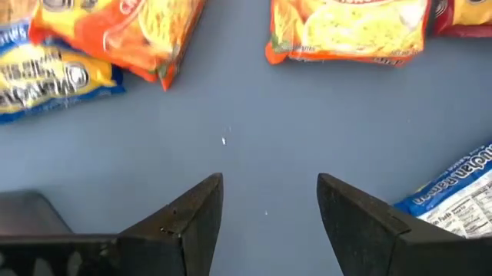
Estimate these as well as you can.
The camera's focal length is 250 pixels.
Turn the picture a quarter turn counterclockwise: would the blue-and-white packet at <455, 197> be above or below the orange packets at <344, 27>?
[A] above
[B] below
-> A
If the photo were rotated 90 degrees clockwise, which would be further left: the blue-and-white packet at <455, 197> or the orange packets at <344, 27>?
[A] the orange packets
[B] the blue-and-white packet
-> B
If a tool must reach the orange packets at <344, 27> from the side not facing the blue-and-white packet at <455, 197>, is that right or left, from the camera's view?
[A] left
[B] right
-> A
